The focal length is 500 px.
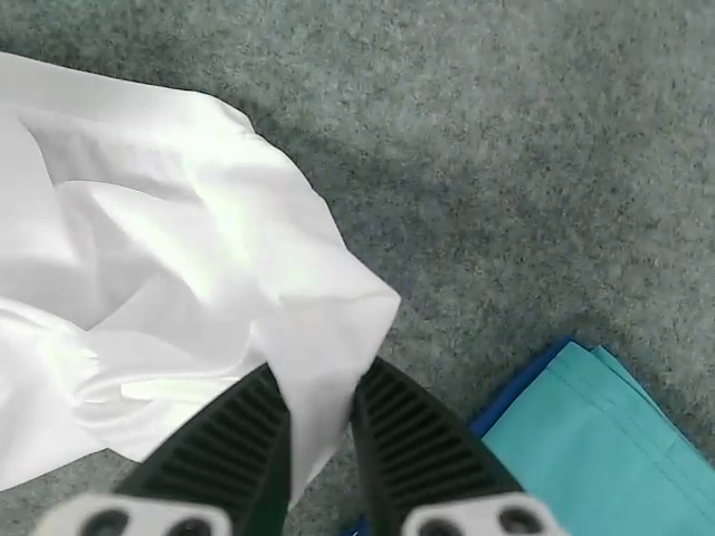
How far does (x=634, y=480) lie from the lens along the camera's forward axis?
24.5cm

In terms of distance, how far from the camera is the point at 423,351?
0.262 meters

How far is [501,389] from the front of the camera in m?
0.273

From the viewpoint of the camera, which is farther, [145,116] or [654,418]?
[654,418]

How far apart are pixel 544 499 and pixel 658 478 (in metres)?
0.056

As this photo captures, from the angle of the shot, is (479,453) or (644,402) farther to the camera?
(644,402)

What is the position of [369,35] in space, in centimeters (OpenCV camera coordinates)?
(0.0, -11.0, 23.8)

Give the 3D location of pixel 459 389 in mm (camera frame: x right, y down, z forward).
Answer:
(49, 64, 268)

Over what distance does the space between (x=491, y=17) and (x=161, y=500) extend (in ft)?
0.820

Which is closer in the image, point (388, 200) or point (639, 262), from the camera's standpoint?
point (388, 200)

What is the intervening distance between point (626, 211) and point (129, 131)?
24.5 centimetres

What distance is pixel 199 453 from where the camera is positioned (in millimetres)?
89

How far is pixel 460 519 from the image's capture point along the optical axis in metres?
0.072

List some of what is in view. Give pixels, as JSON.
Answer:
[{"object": "white shirt", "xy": [179, 280]}]

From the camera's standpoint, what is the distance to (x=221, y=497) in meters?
0.081

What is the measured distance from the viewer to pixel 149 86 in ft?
0.663

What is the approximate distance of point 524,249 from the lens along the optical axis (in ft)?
0.868

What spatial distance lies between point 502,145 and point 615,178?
0.218 ft
